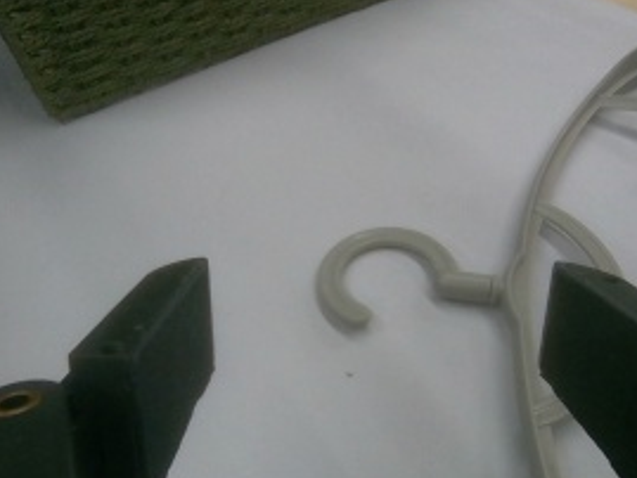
<question>I need to know: is the spot at pixel (188, 62) over 26 centimeters from the camera? (Y/N)</question>
<answer>Y</answer>
<question>Find the distance between the spot at pixel (524, 17) and the spot at pixel (103, 410).</question>
<answer>around 44.1 centimeters</answer>
<question>Could you estimate how far the spot at pixel (48, 10) is from the camera?</question>
<answer>around 31.1 centimeters</answer>
